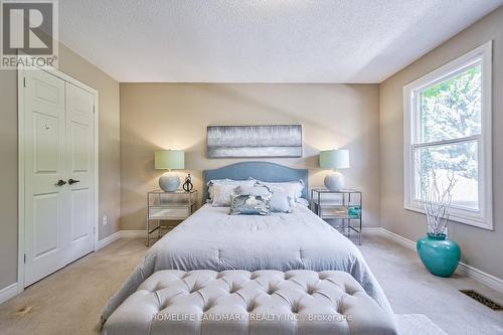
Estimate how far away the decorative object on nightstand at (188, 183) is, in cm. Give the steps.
Opposite edges: (187, 173), (191, 191)
Physical size ≈ 28.4 cm
Size in the image = √((191 − 187)² + (191 − 173)²) = 18 px
Focal length ≈ 230 px
Distance = focal length × physical size / size in the image = 230 × 28.4 / 18 = 362.9 cm
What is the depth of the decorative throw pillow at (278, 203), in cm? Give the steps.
Opposite edges: (268, 203), (291, 203)
Physical size ≈ 27.8 cm
Size in the image = 291 − 268 = 23 px
Distance = focal length × physical size / size in the image = 230 × 27.8 / 23 = 278.0 cm
